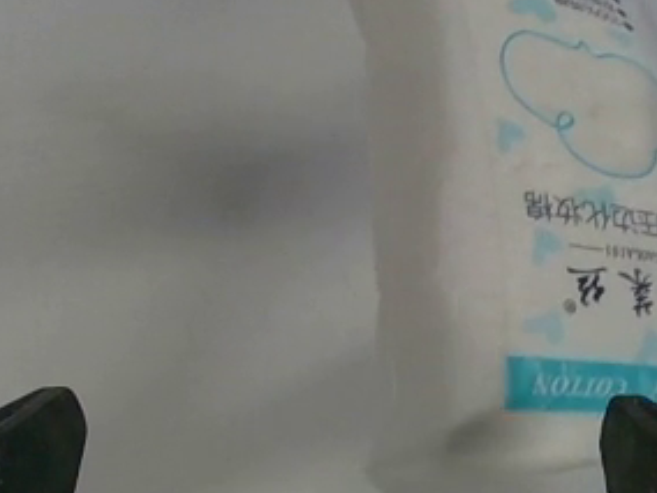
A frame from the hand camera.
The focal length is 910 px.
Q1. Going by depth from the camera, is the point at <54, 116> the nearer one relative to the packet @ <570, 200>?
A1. No

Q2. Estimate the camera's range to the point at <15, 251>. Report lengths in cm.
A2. 31.4cm

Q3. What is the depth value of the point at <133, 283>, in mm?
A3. 345mm

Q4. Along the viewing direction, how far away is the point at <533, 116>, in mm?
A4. 190mm

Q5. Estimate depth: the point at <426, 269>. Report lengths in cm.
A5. 17.2cm

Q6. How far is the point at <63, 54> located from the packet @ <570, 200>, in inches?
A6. 8.6in

